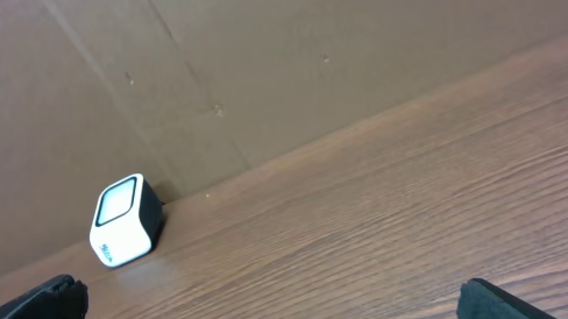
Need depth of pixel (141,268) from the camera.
About 54 cm
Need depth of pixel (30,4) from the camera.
About 56 cm
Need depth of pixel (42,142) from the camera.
About 67 cm
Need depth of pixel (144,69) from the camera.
About 60 cm
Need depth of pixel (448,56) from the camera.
About 57 cm
